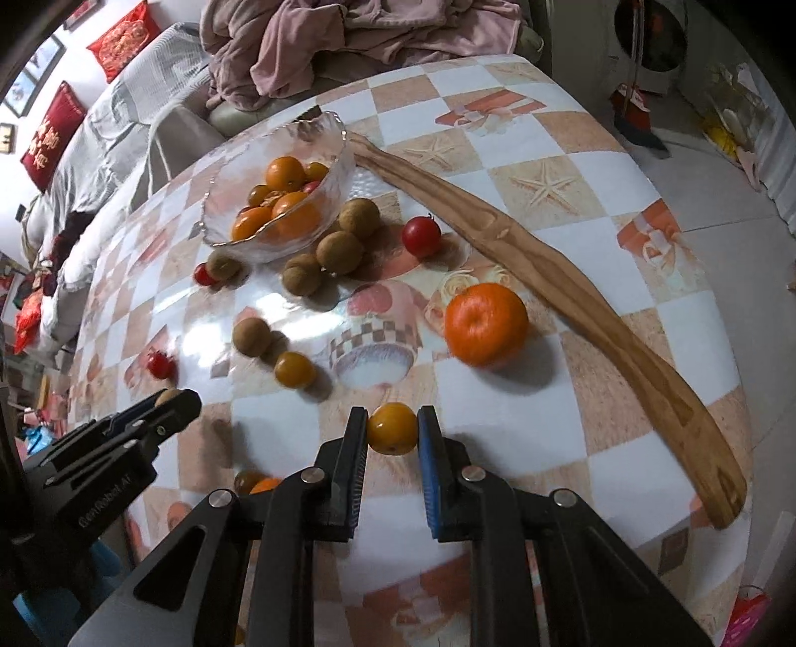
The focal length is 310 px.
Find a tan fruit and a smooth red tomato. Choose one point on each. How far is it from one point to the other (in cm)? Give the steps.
Tan fruit: at (341, 250), depth ≈ 16.8 cm
Smooth red tomato: at (421, 237), depth ≈ 15.8 cm
Gap in the image plane ≈ 4.5 cm
Depth gap = 16.8 - 15.8 = 1.0 cm
Distance = √(gap in the image plane² + depth gap²) = √(4.5² + 1.0²) = 4.6 cm
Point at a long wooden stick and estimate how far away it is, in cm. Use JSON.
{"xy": [617, 340], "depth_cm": 11.7}
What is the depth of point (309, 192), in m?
0.182
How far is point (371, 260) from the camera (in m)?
0.183
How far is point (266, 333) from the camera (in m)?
0.173
